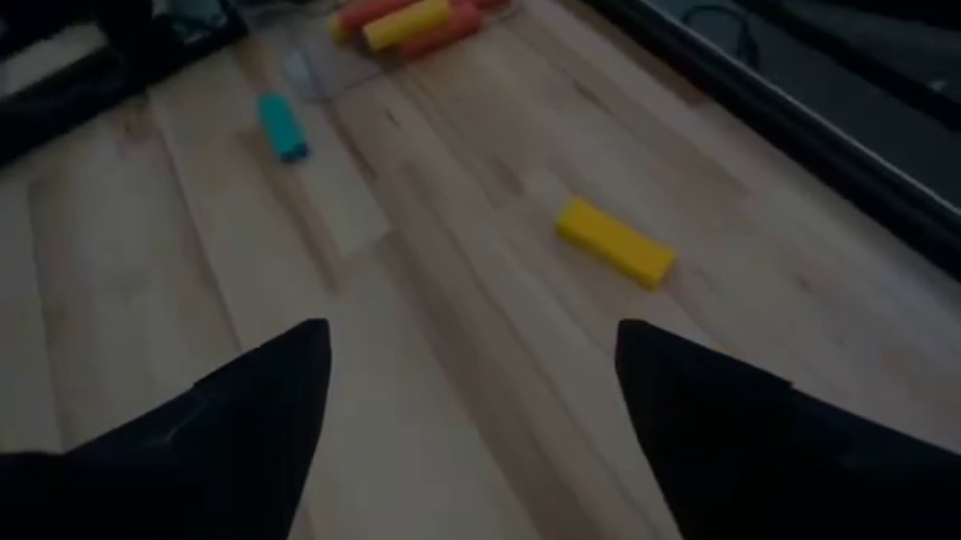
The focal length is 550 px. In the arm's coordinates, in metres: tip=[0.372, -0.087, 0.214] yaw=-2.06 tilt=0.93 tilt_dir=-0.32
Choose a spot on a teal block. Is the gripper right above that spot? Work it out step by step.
Teal block: pixel (273, 108)
Where the gripper would land: (541, 495)
Gap right in the picture ≈ -0.195 m
Gap up in the picture ≈ 0.314 m
Picture right, in the arm's axes = (cos(yaw), sin(yaw)) = (cos(-2.06), sin(-2.06)) = (-0.470, -0.883)
Picture up, in the arm's axes = (-sin(yaw), cos(yaw)) = (0.883, -0.470)
Move = gap right · picture right + gap up · picture up = -0.195 · (-0.470, -0.883) + 0.314 · (0.883, -0.470) = (0.369, 0.025) m
Goal = tip + move = (0.372, -0.087) + (0.369, 0.025) = (0.741, -0.062) m
Length of the move = √(0.369² + 0.025²) = 0.370 m
Lined up (within 0.02 m)? 0.370 ≥ 0.02, so no
